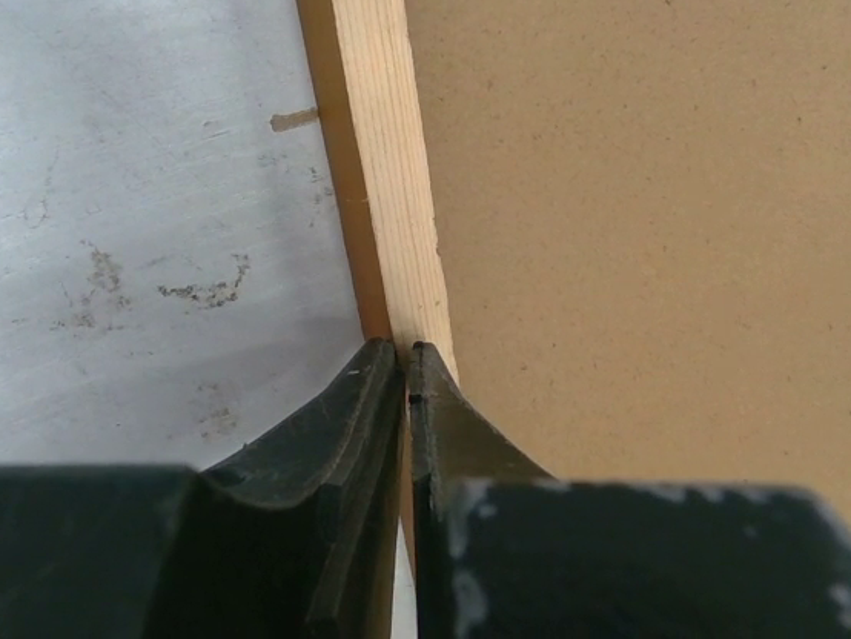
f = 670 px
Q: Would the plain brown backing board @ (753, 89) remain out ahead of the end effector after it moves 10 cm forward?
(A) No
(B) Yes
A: A
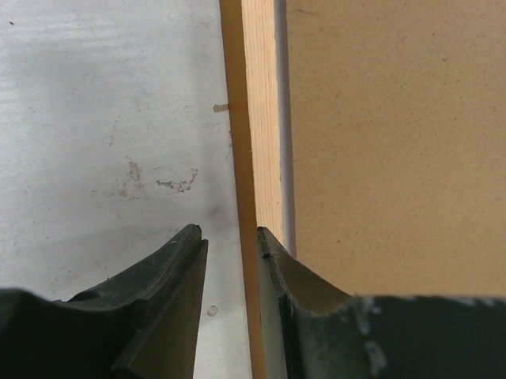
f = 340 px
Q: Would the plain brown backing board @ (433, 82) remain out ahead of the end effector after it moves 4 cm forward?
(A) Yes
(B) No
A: A
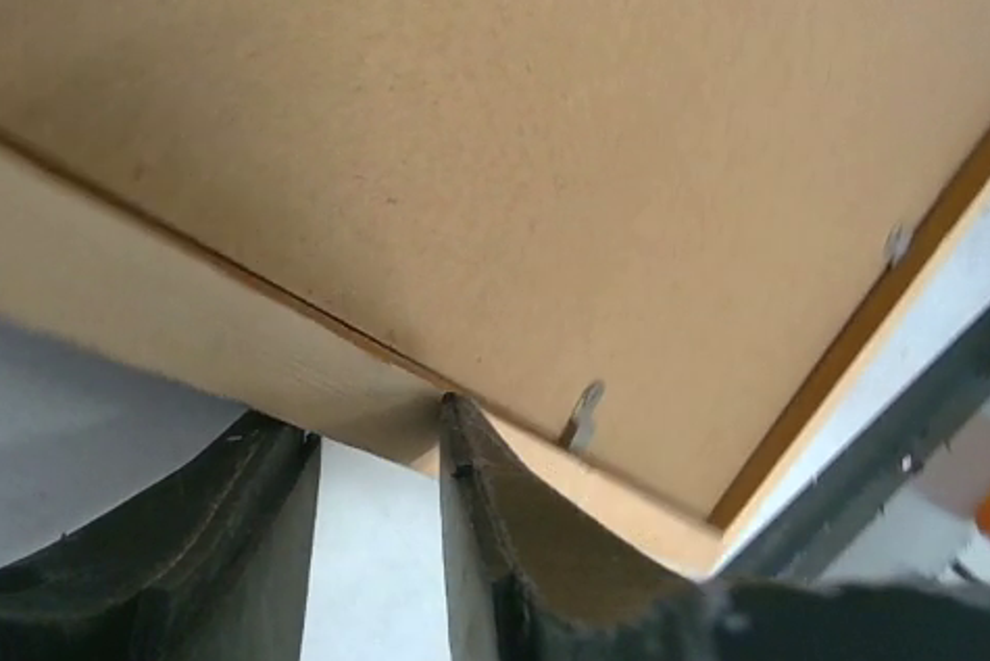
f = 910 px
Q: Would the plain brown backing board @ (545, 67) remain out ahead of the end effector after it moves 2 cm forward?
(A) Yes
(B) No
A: A
